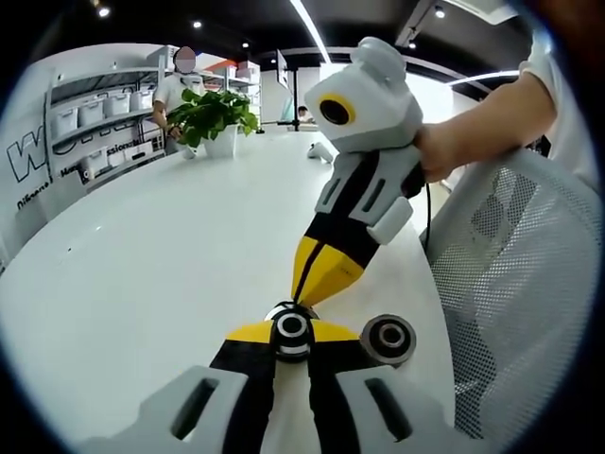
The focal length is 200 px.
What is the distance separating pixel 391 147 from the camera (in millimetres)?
121

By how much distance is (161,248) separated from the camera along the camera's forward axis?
219 mm

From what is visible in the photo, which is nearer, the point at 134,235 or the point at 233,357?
the point at 233,357

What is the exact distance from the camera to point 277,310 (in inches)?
5.32

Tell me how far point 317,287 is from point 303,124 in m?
4.18

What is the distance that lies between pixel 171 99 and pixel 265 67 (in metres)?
4.99

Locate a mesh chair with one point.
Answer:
(515, 284)

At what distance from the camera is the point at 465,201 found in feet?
0.61

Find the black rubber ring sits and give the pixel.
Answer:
(292, 326)

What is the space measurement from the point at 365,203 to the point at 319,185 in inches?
11.69

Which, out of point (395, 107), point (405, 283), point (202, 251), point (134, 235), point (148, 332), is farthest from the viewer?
point (134, 235)

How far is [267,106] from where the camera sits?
4.86 meters

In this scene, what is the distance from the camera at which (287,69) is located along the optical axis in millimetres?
1580

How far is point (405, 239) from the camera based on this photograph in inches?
9.49

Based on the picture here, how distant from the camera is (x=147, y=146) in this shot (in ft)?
5.88

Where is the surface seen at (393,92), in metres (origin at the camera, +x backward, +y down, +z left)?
(-0.096, -0.090, -0.062)

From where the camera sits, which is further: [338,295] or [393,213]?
[338,295]

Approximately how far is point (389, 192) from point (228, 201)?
29.1 cm

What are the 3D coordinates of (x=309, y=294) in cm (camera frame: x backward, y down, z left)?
(-12.5, 4.2, -0.7)
